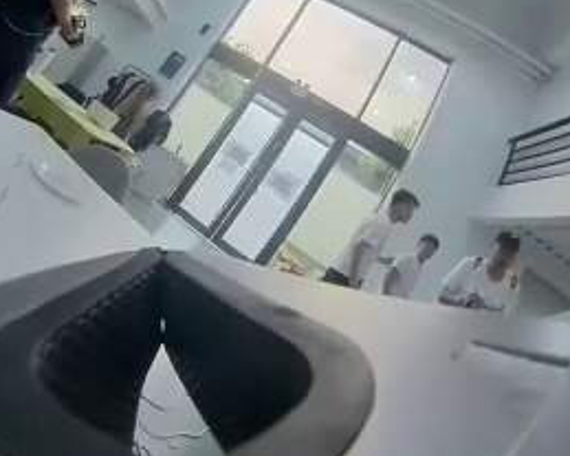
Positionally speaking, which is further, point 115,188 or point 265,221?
point 265,221

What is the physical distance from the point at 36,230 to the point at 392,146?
16.476 ft

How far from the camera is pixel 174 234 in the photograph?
441.5 centimetres

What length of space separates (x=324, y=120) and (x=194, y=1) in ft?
9.194

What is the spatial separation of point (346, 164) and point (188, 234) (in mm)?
2399

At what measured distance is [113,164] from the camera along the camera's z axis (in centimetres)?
115.2

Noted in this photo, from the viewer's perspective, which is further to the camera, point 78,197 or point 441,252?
point 441,252

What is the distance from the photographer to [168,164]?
4.245 metres

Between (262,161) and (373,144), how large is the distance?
1.592 m

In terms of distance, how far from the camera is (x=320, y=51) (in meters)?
4.685

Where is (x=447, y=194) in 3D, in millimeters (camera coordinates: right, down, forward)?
(2275, -339, 4880)

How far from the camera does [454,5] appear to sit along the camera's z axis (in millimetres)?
4261

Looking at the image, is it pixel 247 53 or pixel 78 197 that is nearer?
pixel 78 197

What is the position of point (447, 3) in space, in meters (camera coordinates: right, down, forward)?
(2.647, -2.953, 4.247)

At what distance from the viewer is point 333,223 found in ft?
16.148

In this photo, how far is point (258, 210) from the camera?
4.800m

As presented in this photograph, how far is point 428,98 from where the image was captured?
16.059 ft

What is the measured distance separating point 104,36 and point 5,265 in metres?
5.465

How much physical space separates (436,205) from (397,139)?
105.6 cm

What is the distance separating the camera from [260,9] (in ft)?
14.834

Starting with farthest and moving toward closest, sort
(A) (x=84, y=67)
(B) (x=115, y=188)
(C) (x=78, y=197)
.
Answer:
(A) (x=84, y=67) → (B) (x=115, y=188) → (C) (x=78, y=197)

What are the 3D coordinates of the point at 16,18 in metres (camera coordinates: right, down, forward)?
(-1.085, -0.798, 0.871)

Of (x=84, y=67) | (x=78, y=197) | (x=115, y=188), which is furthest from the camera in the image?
(x=84, y=67)
